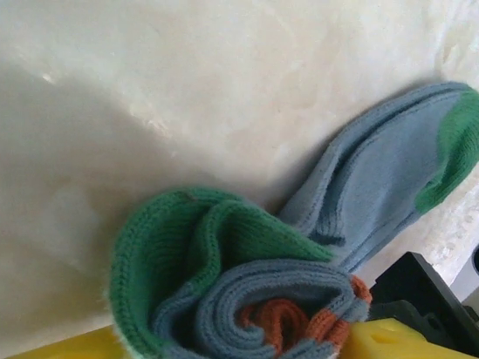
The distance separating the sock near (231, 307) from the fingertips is 0.027 m.
